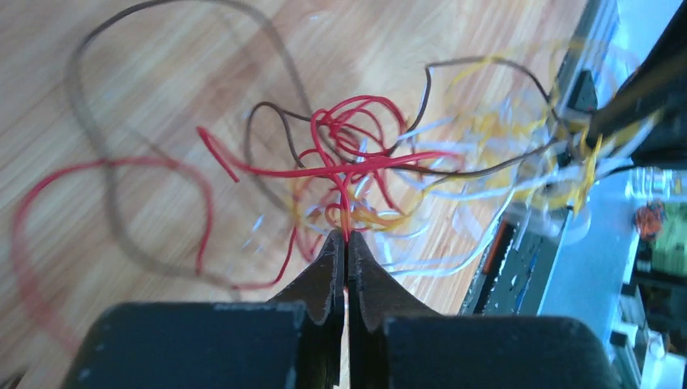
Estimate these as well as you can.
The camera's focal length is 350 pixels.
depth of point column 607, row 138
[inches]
approx. 5.5in
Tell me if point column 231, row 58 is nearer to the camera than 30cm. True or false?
true
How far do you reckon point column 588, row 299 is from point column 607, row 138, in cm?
approx. 55.7cm
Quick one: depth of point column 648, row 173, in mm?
approx. 702mm
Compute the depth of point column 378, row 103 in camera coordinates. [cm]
approx. 23.0cm
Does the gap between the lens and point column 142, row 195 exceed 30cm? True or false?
false
